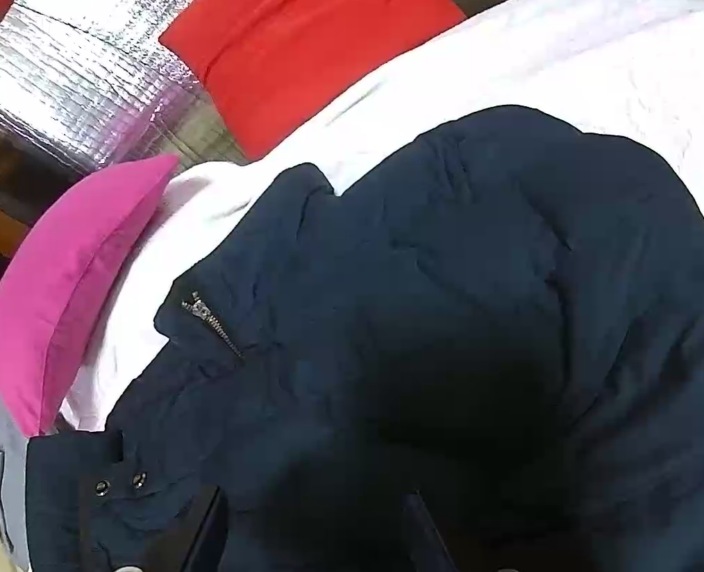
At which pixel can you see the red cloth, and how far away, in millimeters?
(305, 19), 563 millimeters

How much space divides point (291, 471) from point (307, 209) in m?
0.18

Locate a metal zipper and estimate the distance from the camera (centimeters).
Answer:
(210,318), 30.1 centimeters

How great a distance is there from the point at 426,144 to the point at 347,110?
0.876ft

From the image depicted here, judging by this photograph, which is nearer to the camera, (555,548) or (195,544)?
(195,544)

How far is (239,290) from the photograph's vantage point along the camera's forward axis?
0.968 feet

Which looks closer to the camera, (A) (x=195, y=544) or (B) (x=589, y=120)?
(A) (x=195, y=544)

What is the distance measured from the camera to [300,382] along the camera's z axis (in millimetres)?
228

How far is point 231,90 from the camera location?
2.076ft

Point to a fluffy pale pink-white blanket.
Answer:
(686, 103)

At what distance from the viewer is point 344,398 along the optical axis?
201 mm

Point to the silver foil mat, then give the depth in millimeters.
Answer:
[82, 89], 721 millimeters

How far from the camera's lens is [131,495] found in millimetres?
290

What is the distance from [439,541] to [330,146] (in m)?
0.42

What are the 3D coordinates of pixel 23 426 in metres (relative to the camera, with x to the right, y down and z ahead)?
(-0.434, 0.162, 0.420)

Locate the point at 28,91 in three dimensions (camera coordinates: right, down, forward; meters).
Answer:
(-0.674, -0.486, 0.676)

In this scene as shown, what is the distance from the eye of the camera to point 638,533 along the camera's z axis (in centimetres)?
9.5

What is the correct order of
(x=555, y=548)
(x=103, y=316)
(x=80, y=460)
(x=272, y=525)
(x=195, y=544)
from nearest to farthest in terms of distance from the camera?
1. (x=195, y=544)
2. (x=555, y=548)
3. (x=272, y=525)
4. (x=80, y=460)
5. (x=103, y=316)

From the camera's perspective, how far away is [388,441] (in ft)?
0.57

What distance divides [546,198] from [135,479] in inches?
13.95

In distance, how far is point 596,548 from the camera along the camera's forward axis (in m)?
0.10
